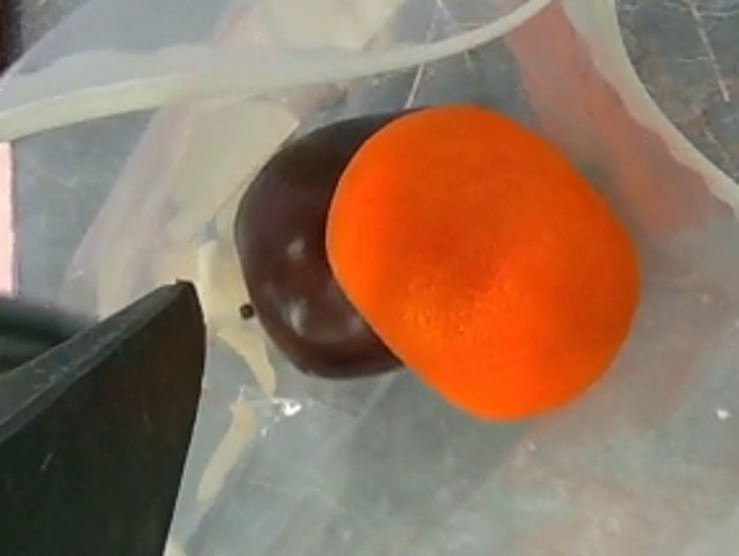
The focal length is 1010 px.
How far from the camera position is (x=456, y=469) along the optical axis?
1.119ft

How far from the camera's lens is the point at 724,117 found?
28.6 cm

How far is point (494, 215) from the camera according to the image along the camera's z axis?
0.712 feet

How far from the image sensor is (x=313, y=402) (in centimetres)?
37.5

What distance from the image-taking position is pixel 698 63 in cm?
29.0

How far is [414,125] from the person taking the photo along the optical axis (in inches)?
9.23

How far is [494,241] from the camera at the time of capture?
0.21 m

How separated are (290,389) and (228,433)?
3.5 cm

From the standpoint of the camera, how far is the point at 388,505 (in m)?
0.36

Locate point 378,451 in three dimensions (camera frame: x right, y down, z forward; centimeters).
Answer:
(0.4, 5.9, 35.9)

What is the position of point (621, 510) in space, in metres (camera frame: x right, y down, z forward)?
(0.077, 0.071, 0.308)

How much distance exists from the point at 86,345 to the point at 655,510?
0.736 feet

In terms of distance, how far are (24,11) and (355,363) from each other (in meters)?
0.29

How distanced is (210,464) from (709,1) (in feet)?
0.82

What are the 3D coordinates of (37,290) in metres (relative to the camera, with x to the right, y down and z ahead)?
(-0.143, 0.004, 0.459)

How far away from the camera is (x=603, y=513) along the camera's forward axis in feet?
1.02
